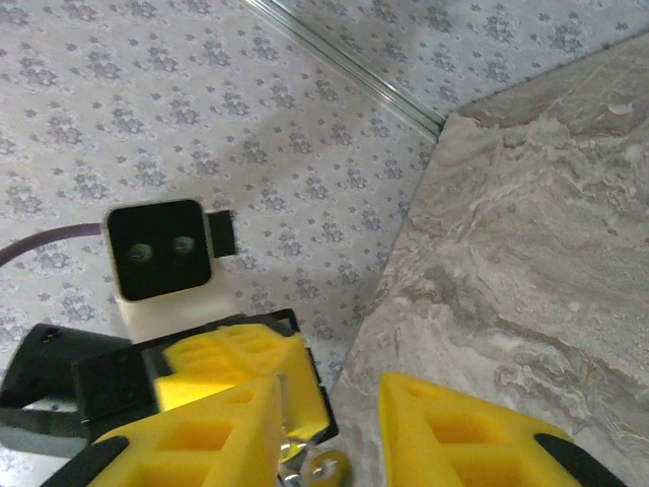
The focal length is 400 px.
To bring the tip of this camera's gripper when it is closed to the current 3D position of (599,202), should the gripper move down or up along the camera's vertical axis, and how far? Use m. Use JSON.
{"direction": "up", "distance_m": 0.079}

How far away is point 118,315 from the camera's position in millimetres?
612

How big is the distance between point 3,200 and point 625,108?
80.3 cm

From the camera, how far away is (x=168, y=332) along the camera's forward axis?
0.587ft

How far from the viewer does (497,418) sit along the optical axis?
0.069 metres

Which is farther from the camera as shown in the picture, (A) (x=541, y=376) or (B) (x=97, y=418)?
(A) (x=541, y=376)

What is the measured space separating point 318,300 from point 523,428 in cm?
68.7

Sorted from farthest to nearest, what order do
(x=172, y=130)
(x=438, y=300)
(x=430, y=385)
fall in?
(x=172, y=130)
(x=438, y=300)
(x=430, y=385)

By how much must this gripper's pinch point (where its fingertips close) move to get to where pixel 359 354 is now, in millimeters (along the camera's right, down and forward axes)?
(55, 150, 571)

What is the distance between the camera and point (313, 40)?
2.343ft

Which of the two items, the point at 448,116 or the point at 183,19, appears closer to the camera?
the point at 183,19

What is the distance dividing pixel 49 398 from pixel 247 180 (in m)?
0.521

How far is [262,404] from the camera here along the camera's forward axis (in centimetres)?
7.6

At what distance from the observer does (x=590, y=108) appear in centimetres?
47.5

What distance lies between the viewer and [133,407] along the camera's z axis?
15.9 centimetres

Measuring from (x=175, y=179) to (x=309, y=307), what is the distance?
0.325 m

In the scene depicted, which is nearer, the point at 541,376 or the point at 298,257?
the point at 541,376

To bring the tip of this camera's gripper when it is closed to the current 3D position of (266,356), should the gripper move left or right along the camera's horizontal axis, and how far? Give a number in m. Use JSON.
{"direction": "left", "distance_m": 0.020}

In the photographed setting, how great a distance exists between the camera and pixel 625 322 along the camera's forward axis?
1.114 ft

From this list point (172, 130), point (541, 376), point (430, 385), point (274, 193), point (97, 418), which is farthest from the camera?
point (274, 193)

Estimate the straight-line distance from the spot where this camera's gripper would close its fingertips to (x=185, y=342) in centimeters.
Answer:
8.2

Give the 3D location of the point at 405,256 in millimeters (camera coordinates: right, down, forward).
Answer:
(136, 21, 679)

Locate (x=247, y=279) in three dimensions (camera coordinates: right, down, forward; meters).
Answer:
(-0.136, 0.062, 0.694)

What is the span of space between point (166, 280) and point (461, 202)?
0.523 m

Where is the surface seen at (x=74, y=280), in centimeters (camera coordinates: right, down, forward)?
(-37.8, 5.5, 59.0)

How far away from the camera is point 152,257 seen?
0.573 feet

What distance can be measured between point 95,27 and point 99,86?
0.089 m
